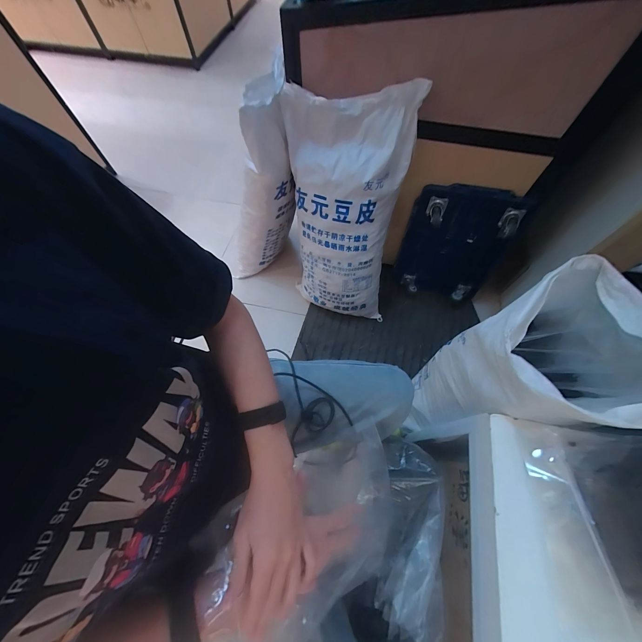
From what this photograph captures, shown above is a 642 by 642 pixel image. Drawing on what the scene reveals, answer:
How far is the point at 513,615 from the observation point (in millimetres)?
361

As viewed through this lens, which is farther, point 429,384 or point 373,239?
point 373,239

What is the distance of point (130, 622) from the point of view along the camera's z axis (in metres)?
0.26

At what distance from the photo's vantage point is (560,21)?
0.59 m

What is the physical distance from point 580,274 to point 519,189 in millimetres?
490

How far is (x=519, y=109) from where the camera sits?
73.9 cm

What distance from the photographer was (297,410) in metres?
0.51

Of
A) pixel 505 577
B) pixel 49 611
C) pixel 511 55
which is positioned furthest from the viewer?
pixel 511 55

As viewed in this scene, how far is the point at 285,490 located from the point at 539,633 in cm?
37.8

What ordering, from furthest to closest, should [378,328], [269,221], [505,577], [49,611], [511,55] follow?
[378,328] → [269,221] → [511,55] → [505,577] → [49,611]

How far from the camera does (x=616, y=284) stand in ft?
1.53

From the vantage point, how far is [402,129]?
703 mm

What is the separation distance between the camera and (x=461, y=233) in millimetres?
938

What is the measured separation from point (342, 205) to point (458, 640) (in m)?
0.97

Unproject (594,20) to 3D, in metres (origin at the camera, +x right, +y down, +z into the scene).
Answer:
(0.555, -0.609, 0.551)

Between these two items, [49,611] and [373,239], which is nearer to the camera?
[49,611]

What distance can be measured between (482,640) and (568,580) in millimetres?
208

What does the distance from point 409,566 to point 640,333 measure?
1.736ft

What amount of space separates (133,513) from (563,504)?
1.713ft

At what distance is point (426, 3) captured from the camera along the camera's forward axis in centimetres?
63.6

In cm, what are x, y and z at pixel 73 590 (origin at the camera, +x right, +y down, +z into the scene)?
(-15.8, 17.2, 17.3)

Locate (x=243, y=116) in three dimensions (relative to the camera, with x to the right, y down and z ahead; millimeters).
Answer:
(-183, -484, 641)

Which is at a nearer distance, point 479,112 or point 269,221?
point 479,112
